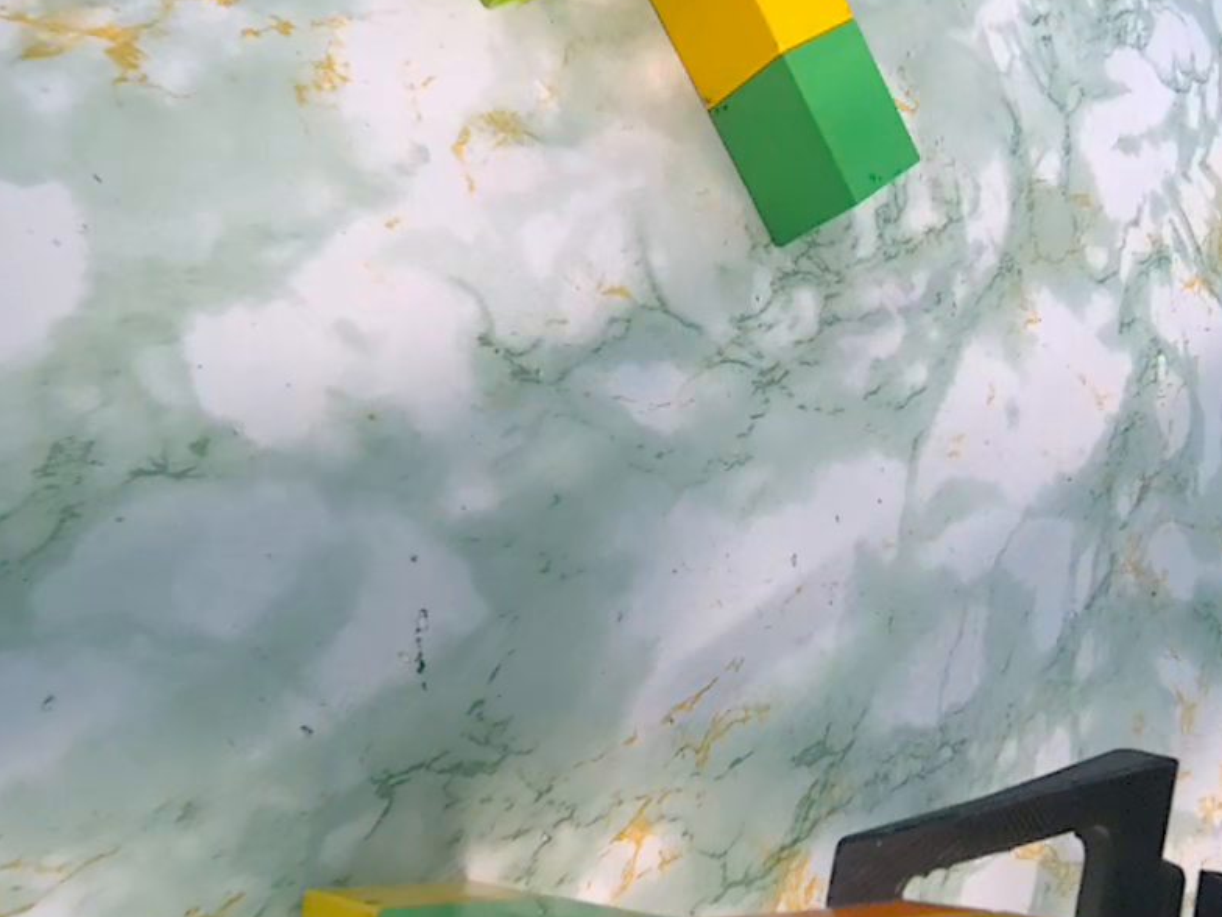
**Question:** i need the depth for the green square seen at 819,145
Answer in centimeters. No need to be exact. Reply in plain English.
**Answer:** The camera's distance to the green square seen at 819,145 comes out to 26 cm.

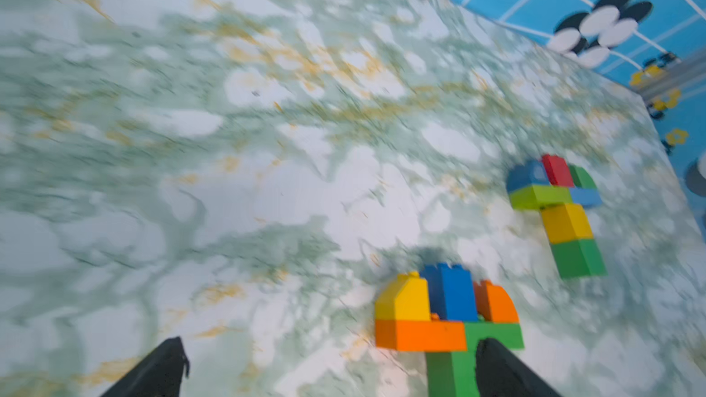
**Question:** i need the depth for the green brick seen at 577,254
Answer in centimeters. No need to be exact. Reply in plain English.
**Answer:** The camera's distance to the green brick seen at 577,254 comes out to 34 cm.

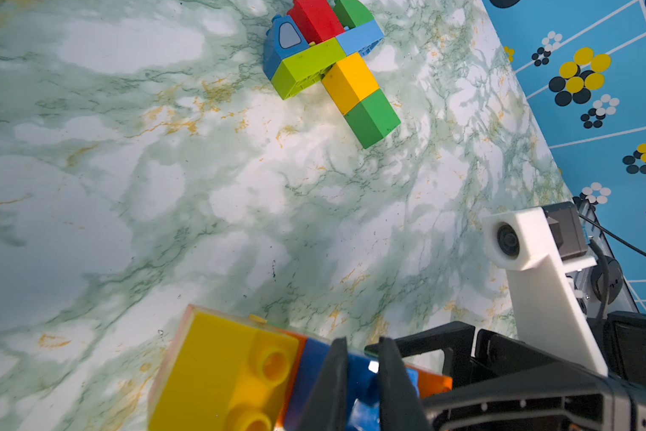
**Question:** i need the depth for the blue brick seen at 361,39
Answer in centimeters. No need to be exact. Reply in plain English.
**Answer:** The camera's distance to the blue brick seen at 361,39 comes out to 28 cm.

